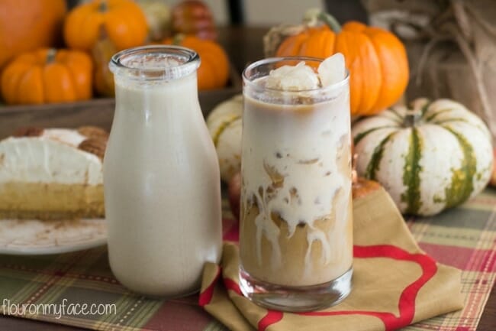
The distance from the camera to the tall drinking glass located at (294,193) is 26.5 inches.
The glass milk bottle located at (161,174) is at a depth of 27.2 inches.
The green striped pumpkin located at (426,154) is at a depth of 32.7 inches.
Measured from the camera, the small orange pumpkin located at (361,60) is 34.9 inches away.
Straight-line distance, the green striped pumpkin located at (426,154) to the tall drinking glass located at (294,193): 7.3 inches.
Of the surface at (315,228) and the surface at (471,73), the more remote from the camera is the surface at (471,73).
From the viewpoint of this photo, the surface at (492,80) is 37.8 inches away.
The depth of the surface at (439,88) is 38.9 inches.
